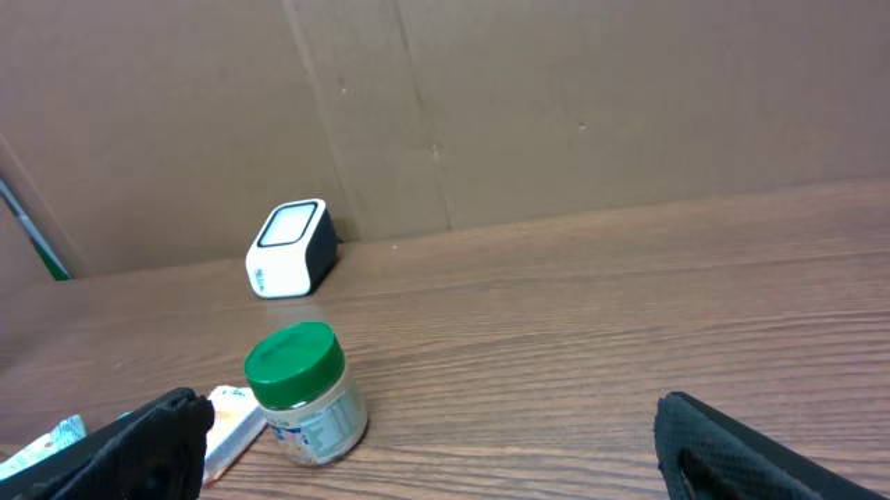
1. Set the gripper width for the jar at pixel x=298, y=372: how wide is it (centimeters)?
6.1 centimeters
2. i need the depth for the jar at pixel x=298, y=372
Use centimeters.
29.2 centimeters
